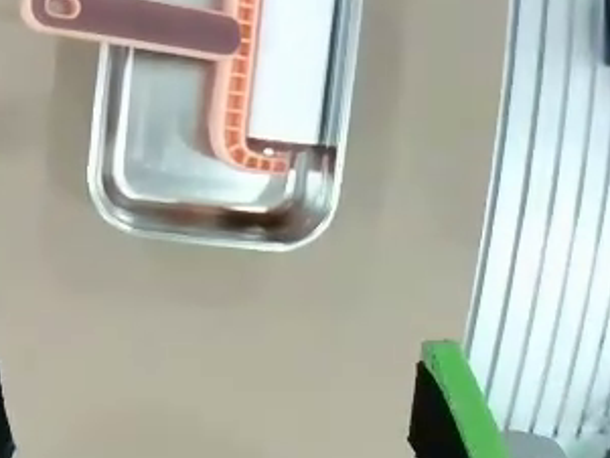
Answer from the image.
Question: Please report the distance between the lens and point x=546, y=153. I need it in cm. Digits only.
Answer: 63.1

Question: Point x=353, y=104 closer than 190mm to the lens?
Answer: No.

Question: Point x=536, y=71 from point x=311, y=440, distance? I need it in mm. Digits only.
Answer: 370

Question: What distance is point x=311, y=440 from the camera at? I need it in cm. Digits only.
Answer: 45.7

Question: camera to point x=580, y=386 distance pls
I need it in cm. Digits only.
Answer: 67.9

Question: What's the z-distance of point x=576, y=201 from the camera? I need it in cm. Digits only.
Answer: 64.6

